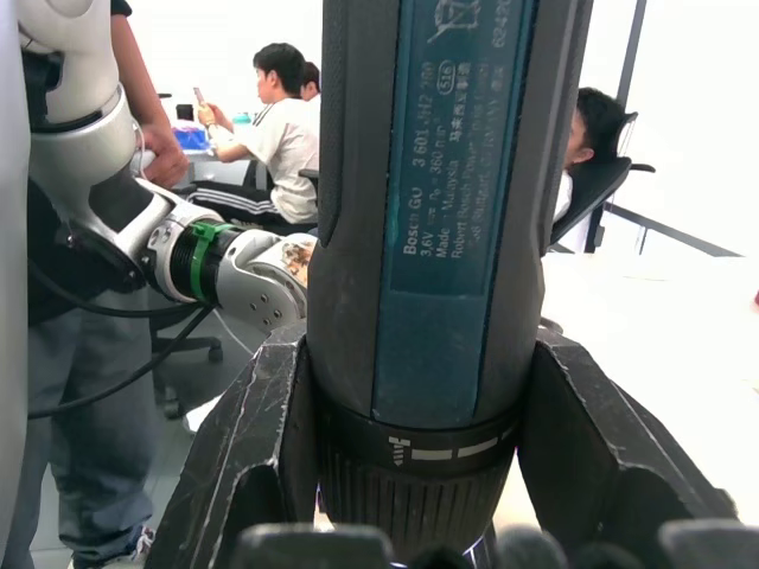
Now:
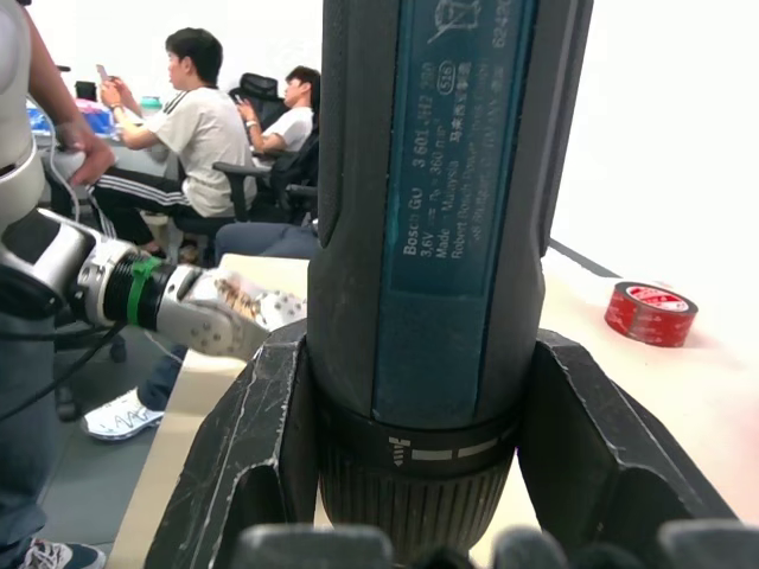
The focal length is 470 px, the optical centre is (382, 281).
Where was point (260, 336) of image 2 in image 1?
hidden
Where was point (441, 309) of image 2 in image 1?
moved
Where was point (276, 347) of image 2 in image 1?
on the gripper
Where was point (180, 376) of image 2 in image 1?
hidden
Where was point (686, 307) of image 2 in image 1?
out of view
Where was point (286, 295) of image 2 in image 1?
hidden
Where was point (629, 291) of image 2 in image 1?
out of view
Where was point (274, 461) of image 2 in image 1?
on the gripper
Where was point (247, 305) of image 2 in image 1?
hidden
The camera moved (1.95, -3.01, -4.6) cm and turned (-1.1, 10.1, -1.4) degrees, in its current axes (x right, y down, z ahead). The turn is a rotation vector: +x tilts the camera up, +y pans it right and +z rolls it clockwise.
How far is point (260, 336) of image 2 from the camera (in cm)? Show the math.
Match in image 1: hidden, so can't triangulate
Depth ≈ 31.4 cm
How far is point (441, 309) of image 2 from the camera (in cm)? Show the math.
Match in image 1: it moved, so can't triangulate
Depth ≈ 6.3 cm
